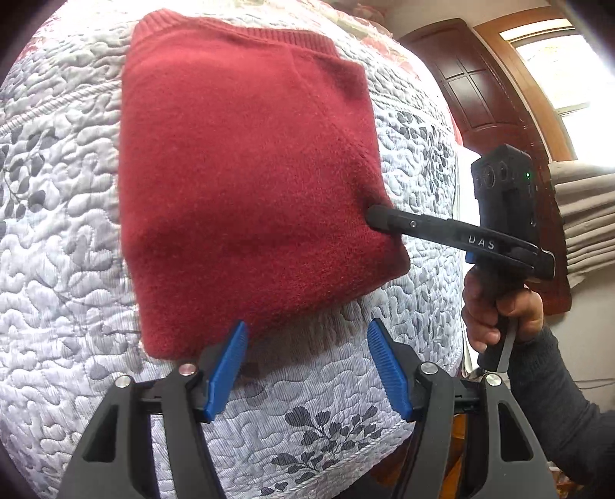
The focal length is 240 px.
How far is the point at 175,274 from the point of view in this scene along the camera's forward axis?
12.0 cm

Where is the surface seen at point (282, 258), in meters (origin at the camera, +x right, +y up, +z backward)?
(-0.015, 0.002, -0.148)

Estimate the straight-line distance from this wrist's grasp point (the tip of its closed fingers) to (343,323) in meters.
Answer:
0.104

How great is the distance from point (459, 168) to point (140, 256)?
23.44 inches

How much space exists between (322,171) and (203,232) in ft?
0.291

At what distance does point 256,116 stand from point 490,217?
197 millimetres

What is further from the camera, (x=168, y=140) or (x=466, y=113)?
(x=466, y=113)

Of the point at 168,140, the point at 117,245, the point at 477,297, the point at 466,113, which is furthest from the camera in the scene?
the point at 466,113

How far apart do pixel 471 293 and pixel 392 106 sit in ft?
0.907

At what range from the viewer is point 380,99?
0.863 ft

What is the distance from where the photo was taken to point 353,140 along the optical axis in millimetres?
168

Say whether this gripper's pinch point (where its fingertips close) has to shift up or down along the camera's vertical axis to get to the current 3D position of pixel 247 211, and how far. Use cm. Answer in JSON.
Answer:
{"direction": "up", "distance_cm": 6.3}

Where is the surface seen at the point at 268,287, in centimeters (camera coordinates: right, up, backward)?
(-2.4, -1.6, -14.4)

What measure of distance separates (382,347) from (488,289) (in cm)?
13.0

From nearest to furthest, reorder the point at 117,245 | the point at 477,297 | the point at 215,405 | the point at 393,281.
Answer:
the point at 215,405 < the point at 117,245 < the point at 477,297 < the point at 393,281

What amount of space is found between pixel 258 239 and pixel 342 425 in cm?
22.6

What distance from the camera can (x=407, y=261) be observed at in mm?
191

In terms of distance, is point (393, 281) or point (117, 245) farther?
point (393, 281)

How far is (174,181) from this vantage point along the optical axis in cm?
11.2

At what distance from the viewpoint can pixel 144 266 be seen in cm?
11.2

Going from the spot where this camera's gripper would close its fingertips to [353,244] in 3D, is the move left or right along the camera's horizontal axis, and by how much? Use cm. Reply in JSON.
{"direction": "right", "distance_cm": 3.3}

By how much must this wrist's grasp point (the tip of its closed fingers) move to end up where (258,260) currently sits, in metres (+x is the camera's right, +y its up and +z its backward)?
(-0.030, 0.035, -0.011)

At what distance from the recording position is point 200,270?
127 mm

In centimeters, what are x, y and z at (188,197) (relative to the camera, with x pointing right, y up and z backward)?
(-6.5, 3.5, -11.5)

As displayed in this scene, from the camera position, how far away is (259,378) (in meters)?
0.176

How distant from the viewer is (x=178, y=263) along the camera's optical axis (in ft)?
0.395

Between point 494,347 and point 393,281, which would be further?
point 393,281
